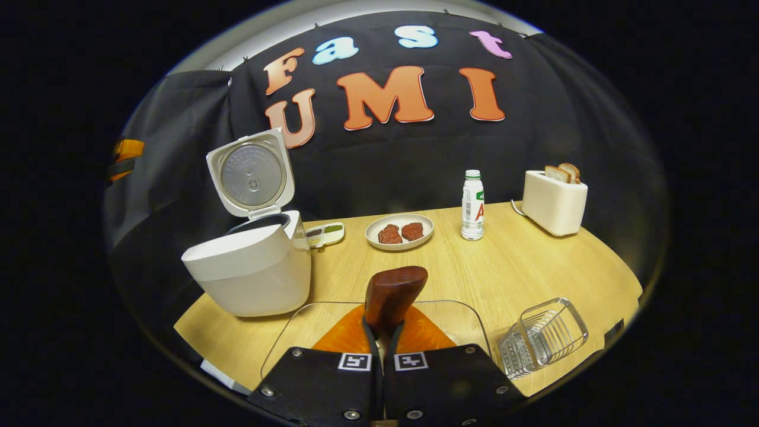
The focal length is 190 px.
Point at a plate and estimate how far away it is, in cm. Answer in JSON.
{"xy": [404, 218], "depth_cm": 63.4}
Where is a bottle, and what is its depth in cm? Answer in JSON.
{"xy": [472, 200], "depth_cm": 41.7}
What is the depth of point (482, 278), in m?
0.308
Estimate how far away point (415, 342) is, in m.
0.080
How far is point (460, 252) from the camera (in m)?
0.415
